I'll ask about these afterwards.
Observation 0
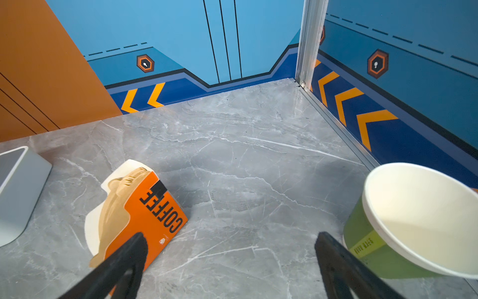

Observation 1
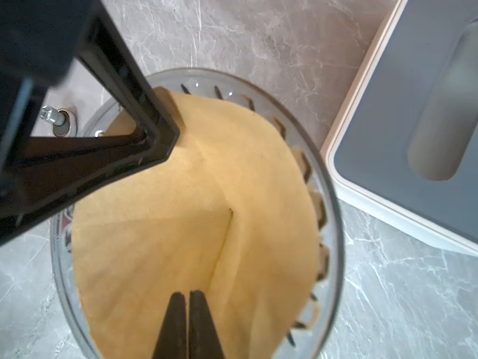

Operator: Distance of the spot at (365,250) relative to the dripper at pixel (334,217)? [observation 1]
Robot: 19.4 centimetres
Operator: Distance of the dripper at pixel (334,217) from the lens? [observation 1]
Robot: 9.6 centimetres
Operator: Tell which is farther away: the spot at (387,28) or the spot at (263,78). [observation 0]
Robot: the spot at (263,78)
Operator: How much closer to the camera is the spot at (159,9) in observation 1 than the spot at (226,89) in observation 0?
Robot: 24.2 centimetres
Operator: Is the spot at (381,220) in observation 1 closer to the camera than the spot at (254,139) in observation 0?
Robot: yep
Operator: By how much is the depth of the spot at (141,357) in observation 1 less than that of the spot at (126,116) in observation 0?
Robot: 39.7 centimetres
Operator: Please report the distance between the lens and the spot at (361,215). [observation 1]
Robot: 27.0 centimetres
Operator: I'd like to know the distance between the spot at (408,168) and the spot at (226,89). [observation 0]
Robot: 47.3 centimetres
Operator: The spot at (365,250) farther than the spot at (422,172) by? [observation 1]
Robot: 5.4 centimetres
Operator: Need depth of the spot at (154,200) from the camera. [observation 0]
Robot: 20.5 centimetres
